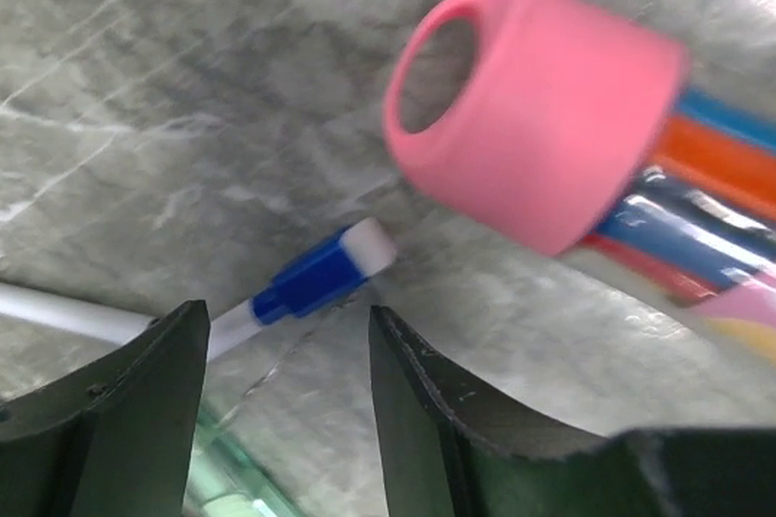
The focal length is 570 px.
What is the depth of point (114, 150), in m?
0.16
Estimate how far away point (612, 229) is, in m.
0.09
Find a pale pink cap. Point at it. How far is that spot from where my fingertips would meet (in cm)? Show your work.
Where the fingertips would meet: at (288, 317), depth ≈ 14.9 cm
Pale pink cap: at (561, 111), depth ≈ 8.5 cm
Ahead = object depth − fingertip depth = 8.5 − 14.9 = -6.4 cm
Right of the fingertips ≈ 4.4 cm
Down from the fingertips ≈ -3.9 cm
Total distance = √(ahead² + right² + down²) = √((-6.4)² + 4.4² + (-3.9)²) = 8.7 cm
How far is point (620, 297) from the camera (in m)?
0.13
